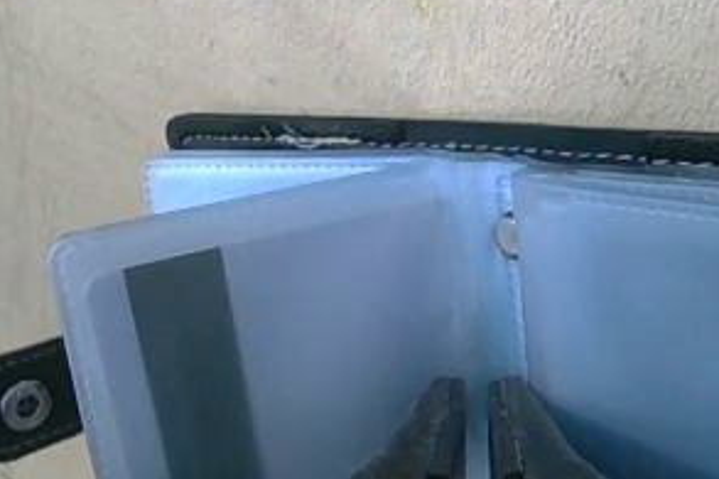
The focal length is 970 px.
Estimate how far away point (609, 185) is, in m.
0.121
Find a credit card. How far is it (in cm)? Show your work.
Pixel: (187, 394)
Edges: (159, 415), (247, 395)
Apparent span = √((247 − 159)² + (415 − 395)²) = 90 px
True span ≈ 1.2 cm
Depth = focal length × true span ÷ apparent span = 970 × 1.2 ÷ 90 = 12.9 cm
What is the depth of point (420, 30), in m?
0.144
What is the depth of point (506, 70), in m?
0.136
